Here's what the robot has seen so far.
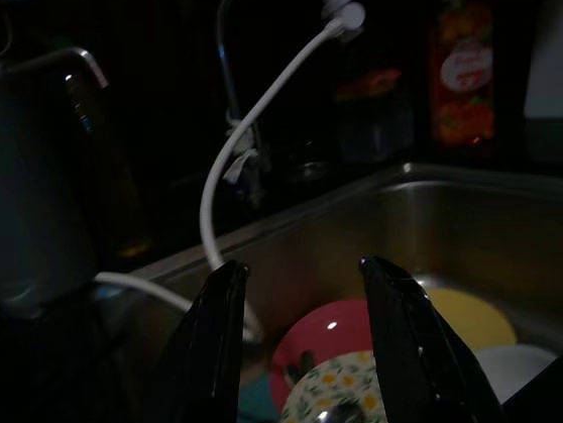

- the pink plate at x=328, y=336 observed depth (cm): 58.4
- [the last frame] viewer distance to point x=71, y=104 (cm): 44.9
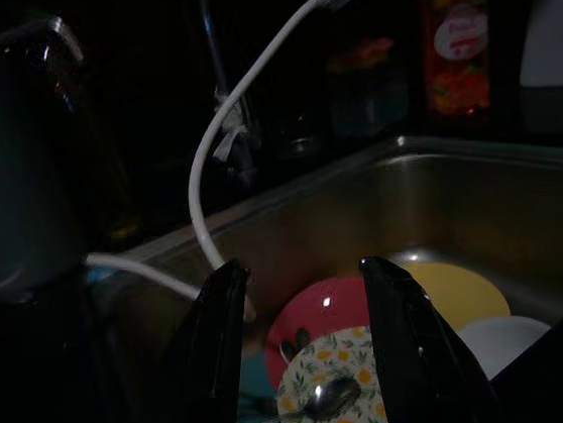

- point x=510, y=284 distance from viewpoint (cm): 56.2
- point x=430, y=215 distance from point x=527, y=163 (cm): 15.7
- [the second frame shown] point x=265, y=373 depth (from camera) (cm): 52.7
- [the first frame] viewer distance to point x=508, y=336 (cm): 53.2
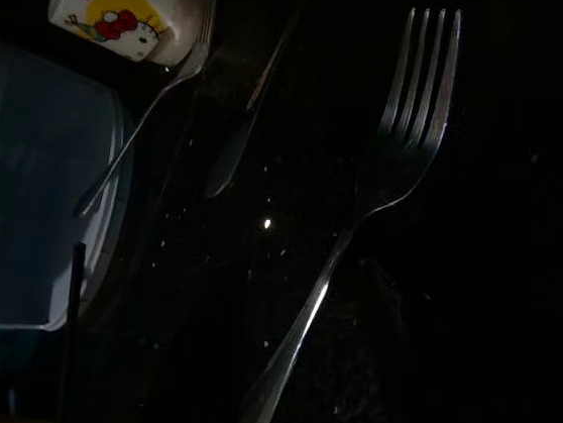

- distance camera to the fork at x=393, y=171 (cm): 12.8
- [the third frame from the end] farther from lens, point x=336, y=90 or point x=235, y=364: point x=336, y=90
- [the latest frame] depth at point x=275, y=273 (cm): 16.6
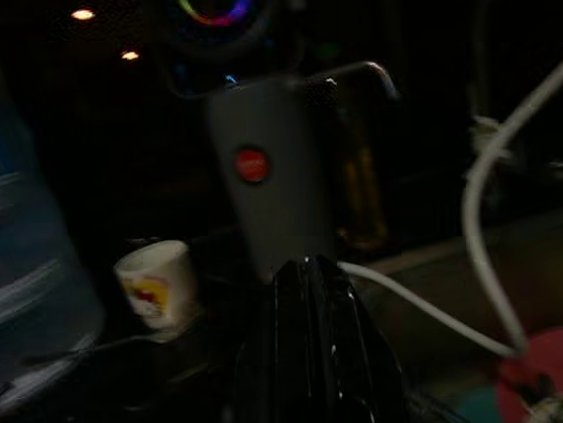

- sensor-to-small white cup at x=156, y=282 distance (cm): 46.1
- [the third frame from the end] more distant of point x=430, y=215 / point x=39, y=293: point x=430, y=215
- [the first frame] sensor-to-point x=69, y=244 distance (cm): 43.7
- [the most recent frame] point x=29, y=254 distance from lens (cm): 42.5
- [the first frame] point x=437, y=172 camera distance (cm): 63.8
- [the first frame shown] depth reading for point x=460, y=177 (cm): 60.5
